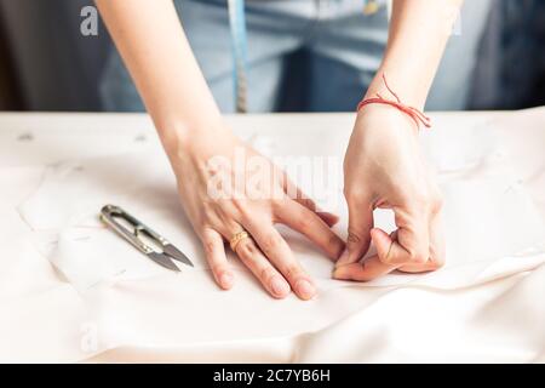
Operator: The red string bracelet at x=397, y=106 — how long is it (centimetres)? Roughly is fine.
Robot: 6 centimetres.
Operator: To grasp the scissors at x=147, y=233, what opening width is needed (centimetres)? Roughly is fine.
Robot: 2 centimetres.
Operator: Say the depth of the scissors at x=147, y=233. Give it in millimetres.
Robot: 844 millimetres.
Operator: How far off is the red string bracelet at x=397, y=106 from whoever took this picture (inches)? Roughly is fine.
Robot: 32 inches.
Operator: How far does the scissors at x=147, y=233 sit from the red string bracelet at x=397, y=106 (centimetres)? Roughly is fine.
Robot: 23 centimetres.
